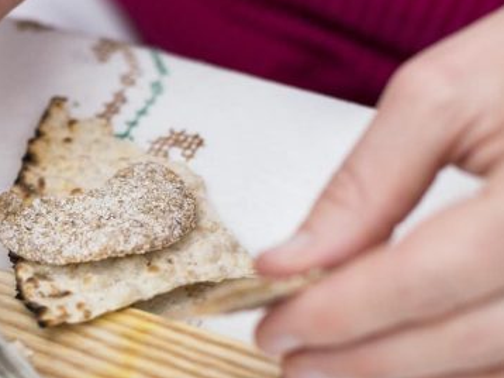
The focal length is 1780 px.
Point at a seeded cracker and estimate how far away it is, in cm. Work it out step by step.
Pixel: (121, 275)
Opposite edges: (28, 151), (182, 287)
Apparent span = sqrt((182 - 28)^2 + (287 - 151)^2) = 205 px
True span: about 4.9 cm
Distance from the camera = focal length * true span / apparent span = 1780 * 4.9 / 205 = 42.5 cm
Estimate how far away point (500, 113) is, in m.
0.353
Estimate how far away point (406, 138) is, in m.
0.362
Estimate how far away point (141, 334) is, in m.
0.416
